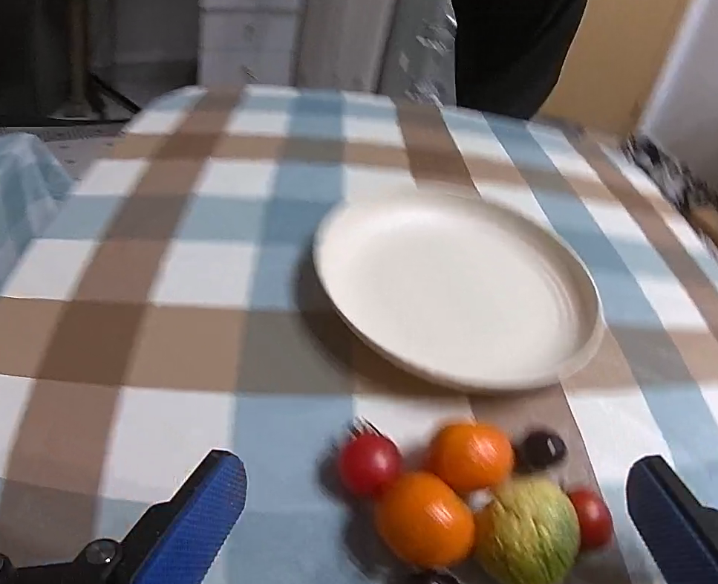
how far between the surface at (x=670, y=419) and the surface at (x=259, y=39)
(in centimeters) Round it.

176

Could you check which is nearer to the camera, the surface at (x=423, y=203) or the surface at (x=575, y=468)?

surface at (x=575, y=468)

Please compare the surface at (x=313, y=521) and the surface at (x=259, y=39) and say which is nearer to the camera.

surface at (x=313, y=521)

